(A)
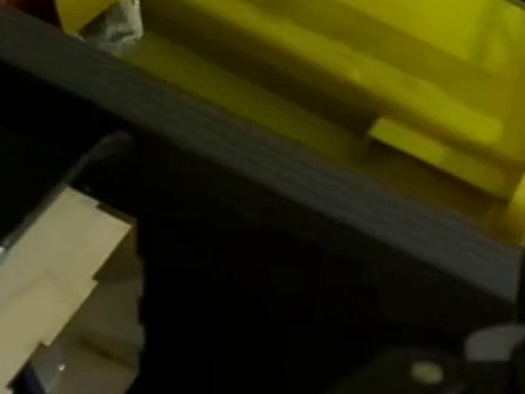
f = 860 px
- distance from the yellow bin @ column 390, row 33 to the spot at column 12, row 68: 217 mm
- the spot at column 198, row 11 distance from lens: 518 mm
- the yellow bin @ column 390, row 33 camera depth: 497 mm
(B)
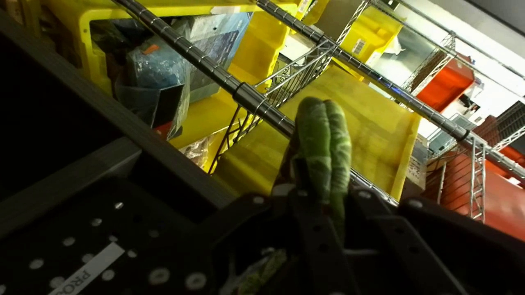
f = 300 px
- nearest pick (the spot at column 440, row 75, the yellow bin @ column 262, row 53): the yellow bin @ column 262, row 53
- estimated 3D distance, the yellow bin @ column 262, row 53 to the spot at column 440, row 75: 1351 mm
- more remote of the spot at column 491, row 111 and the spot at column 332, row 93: the spot at column 491, row 111
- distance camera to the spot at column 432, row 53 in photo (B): 2028 mm
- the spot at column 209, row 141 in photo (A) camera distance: 354 mm
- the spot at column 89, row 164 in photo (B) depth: 253 mm
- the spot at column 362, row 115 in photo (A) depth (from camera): 489 mm
